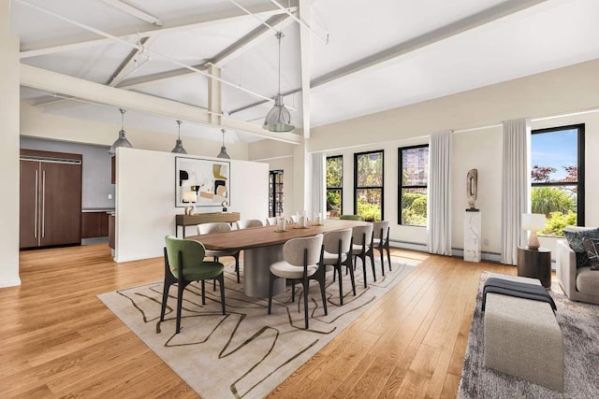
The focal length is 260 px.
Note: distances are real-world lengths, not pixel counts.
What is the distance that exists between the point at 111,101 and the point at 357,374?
531cm

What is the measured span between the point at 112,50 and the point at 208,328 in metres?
4.78

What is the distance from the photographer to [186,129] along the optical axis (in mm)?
8117

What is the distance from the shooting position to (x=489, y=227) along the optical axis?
5125 mm

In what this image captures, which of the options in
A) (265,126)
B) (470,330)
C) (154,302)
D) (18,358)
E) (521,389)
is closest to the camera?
(521,389)

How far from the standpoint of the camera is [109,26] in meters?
3.75

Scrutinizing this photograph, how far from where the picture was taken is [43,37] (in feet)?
12.4

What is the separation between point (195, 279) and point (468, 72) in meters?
5.50

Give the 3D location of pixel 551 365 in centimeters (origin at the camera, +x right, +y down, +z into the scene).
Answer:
(160, 105, 168)

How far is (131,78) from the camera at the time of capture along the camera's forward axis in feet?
18.1

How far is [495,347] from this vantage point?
184 cm

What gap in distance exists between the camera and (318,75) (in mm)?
5695

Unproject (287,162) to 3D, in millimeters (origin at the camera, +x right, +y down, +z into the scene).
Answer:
(-386, -1236, 8742)

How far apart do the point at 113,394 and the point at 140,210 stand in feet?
14.5

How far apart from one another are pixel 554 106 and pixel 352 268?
4.33 metres

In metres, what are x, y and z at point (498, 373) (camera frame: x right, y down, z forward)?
(1.36, 1.19, 1.81)

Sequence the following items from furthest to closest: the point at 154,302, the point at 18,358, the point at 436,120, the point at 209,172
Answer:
the point at 209,172 > the point at 436,120 > the point at 154,302 > the point at 18,358

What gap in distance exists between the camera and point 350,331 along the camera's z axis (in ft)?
7.92

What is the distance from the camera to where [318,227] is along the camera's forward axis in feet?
13.0

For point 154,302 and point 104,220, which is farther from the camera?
point 104,220

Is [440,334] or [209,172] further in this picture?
[209,172]

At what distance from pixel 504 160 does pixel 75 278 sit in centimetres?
729

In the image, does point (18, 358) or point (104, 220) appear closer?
point (18, 358)
